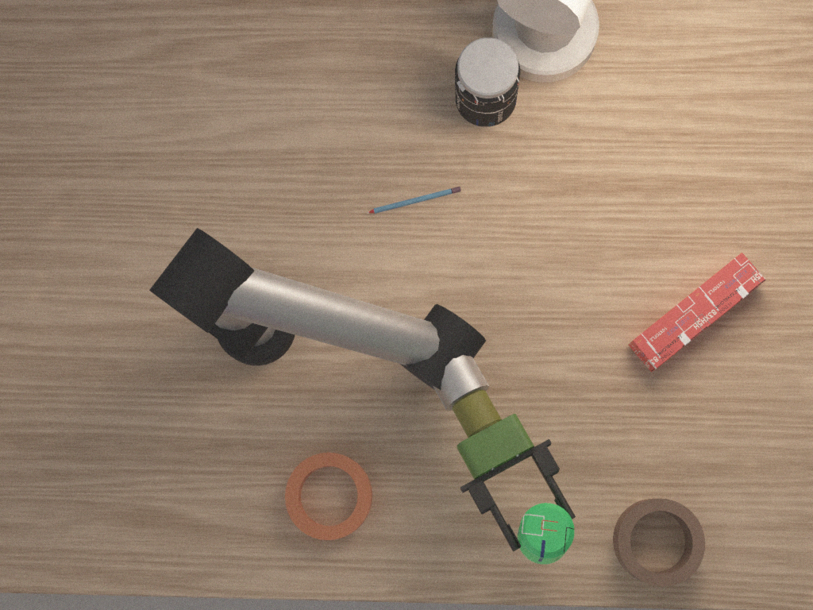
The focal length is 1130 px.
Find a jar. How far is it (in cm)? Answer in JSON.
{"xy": [545, 533], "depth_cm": 128.4}
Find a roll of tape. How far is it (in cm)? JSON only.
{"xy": [691, 537], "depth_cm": 139.6}
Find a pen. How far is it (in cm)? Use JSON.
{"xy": [415, 200], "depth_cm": 152.1}
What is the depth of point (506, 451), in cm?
134.8
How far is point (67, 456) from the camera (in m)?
1.49
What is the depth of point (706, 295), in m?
1.45
